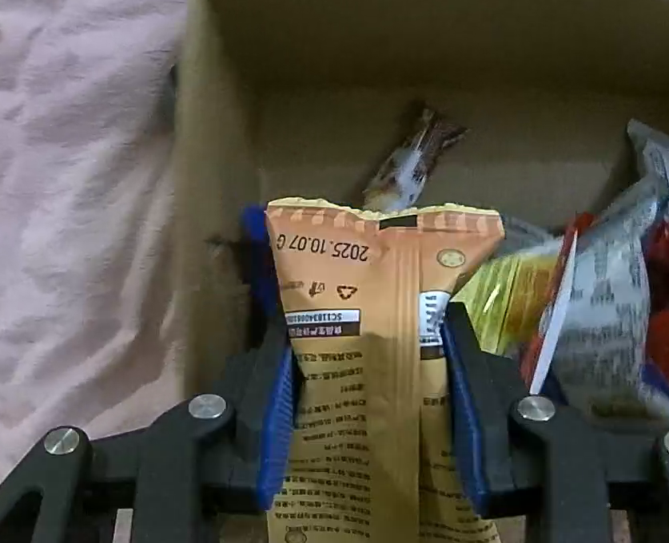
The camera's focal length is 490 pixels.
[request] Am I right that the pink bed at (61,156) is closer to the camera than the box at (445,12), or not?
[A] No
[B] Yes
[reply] [A] No
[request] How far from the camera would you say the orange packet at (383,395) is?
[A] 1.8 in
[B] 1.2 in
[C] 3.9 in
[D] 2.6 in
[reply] [C] 3.9 in
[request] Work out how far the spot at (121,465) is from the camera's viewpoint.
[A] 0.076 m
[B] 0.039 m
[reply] [A] 0.076 m
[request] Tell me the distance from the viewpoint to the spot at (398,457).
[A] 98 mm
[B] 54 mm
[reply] [A] 98 mm
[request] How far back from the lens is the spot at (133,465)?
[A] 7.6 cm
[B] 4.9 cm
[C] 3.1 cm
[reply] [A] 7.6 cm
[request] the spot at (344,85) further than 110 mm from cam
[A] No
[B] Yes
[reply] [B] Yes
